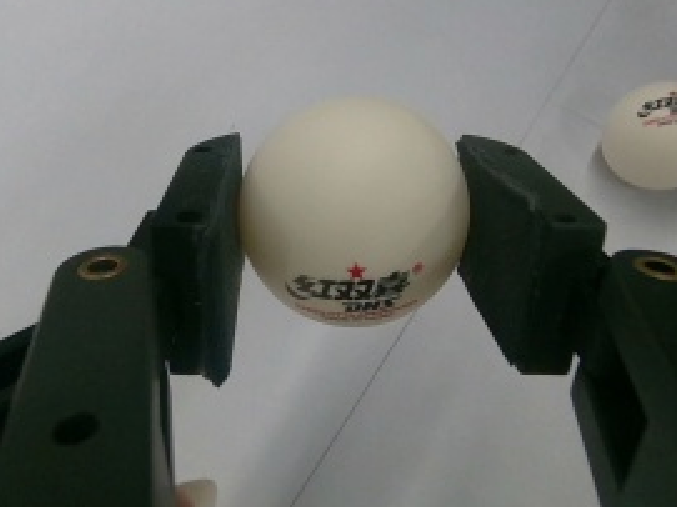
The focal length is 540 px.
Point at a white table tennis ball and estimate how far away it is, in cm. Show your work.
Pixel: (665, 133)
Edges: (665, 83), (665, 188)
Span in the image = 188 - 83 = 105 px
Real span ≈ 3.7 cm
Depth = focal length · real span / span in the image = 540 · 3.7 / 105 = 19.0 cm
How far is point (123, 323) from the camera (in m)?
0.063
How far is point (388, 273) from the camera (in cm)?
9.0
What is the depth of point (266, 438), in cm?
16.4
